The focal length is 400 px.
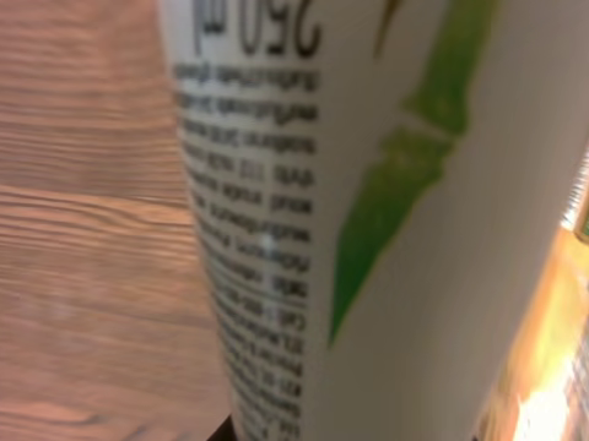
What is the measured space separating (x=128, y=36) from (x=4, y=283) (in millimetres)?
192

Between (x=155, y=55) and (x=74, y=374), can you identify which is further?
(x=74, y=374)

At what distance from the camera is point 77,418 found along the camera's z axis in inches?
12.08

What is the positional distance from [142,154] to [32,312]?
0.483 feet

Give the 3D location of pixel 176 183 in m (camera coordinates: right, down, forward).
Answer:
(-0.068, -0.022, 0.240)

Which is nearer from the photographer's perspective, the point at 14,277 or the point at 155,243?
the point at 155,243

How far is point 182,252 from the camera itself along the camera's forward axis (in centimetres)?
24.9

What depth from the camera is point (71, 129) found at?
25.0 cm

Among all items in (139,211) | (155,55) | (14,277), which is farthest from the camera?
(14,277)

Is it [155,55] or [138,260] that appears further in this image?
[138,260]

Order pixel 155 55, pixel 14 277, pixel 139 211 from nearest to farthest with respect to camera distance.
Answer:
pixel 155 55
pixel 139 211
pixel 14 277

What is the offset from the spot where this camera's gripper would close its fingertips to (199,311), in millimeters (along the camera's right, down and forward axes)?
(-68, 23, 162)

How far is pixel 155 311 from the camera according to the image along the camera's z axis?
0.27 m

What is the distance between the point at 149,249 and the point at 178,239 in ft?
0.07

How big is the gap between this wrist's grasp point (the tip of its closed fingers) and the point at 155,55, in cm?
19.9

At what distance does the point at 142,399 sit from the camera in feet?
0.94

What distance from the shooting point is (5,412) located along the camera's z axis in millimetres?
324

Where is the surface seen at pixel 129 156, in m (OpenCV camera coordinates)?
(-0.096, -0.038, 0.244)

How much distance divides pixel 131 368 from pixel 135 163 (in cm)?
14.0

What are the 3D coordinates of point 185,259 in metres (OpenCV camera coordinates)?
(-0.065, 0.024, 0.250)

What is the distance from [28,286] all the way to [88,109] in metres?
0.13

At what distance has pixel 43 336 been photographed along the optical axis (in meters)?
0.29

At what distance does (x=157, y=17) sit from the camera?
0.22 meters

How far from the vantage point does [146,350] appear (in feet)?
0.90

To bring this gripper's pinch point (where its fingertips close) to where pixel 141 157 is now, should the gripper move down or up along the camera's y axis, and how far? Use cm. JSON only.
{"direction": "up", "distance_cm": 7.1}

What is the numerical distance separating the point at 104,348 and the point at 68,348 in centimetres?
3.0
